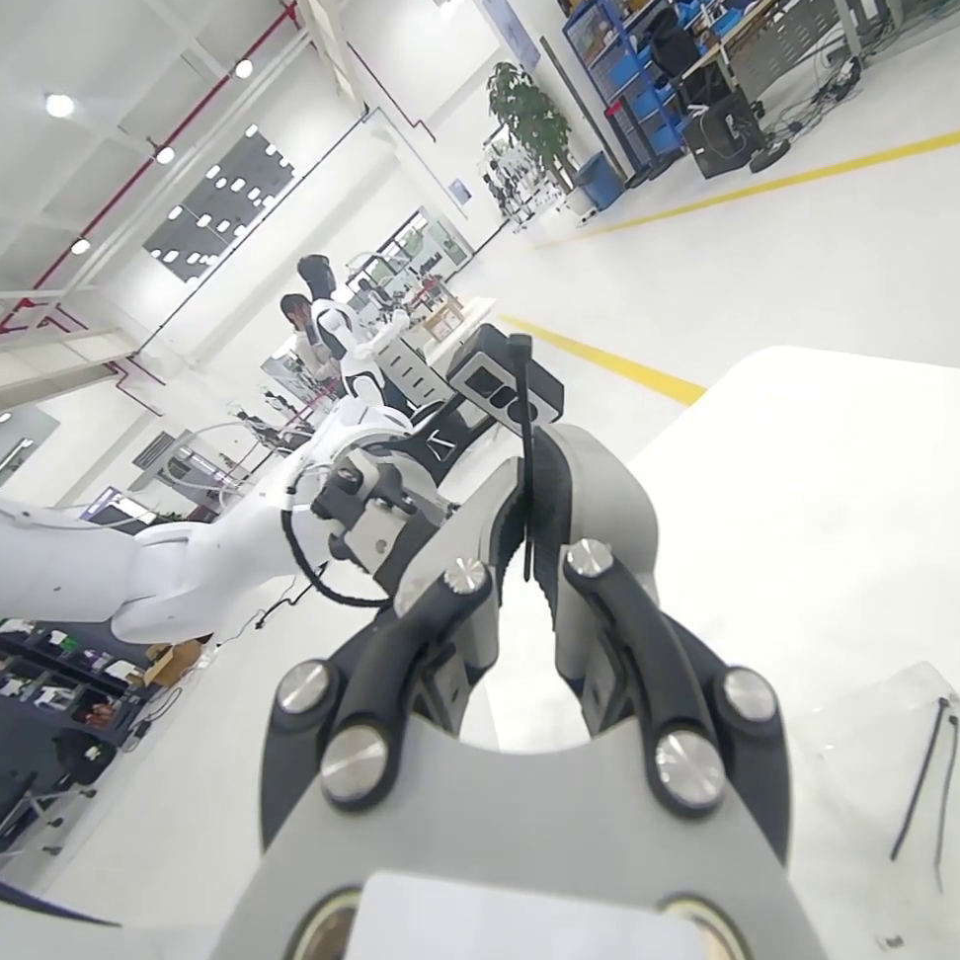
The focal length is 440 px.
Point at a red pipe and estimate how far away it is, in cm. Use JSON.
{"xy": [287, 14], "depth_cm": 541.7}
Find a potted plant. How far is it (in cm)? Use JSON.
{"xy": [516, 101], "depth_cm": 458.0}
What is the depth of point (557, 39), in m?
4.14
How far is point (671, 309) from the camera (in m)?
2.46
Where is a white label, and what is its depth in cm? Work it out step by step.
Position in the image: (429, 941)
Endpoints: (350, 940), (701, 940)
Span in pixels = 701 − 350 = 351 px
Real span ≈ 3.5 cm
Depth = focal length × real span / span in pixels = 440 × 3.5 / 351 = 4.4 cm
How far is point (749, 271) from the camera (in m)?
2.18
